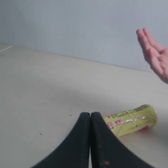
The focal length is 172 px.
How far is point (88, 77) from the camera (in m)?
0.757
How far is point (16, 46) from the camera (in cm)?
109.7
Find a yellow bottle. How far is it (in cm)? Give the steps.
Position in the image: (131, 124)
Edge pixels: (128, 110), (134, 131)
Apparent size = √((134 − 128)² + (131 − 110)²) = 22 px
Actual size ≈ 5.8 cm
Depth = focal length × actual size / apparent size = 172 × 5.8 / 22 = 45.3 cm
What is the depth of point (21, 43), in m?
1.073
